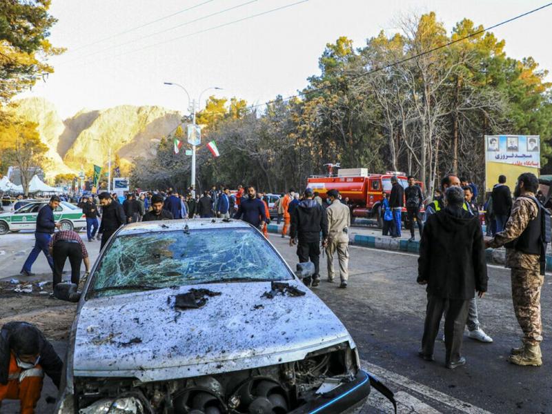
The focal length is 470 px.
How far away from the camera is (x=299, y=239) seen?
834 cm

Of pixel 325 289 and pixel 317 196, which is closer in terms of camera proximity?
pixel 325 289

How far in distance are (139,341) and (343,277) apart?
5.86 m

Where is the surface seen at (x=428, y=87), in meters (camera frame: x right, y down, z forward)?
(9.18, -7.19, 28.02)

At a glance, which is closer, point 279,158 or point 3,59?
point 3,59

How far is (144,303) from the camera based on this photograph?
3.21 m

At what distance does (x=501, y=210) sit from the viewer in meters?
11.0

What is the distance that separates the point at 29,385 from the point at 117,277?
3.05 feet

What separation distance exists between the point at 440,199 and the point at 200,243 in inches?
116

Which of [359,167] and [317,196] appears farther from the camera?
[359,167]

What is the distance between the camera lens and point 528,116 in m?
32.1

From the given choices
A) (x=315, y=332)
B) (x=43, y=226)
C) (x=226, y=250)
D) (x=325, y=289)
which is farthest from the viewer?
(x=43, y=226)

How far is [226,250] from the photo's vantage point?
4078mm

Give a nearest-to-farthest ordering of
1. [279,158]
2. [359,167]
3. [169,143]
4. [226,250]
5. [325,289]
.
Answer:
[226,250]
[325,289]
[359,167]
[279,158]
[169,143]

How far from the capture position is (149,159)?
64.1 m

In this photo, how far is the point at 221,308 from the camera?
3.07 m

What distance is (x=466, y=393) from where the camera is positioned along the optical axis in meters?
3.73

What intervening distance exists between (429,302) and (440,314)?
0.49 ft

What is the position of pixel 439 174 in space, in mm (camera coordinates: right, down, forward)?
(12079, -2416, 34362)

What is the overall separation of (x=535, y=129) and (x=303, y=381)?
36.2 metres

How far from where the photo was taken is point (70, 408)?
242cm

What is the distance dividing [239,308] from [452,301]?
2.27 m

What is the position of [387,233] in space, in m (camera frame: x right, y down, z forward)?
(3.85, 0.92, 16.12)
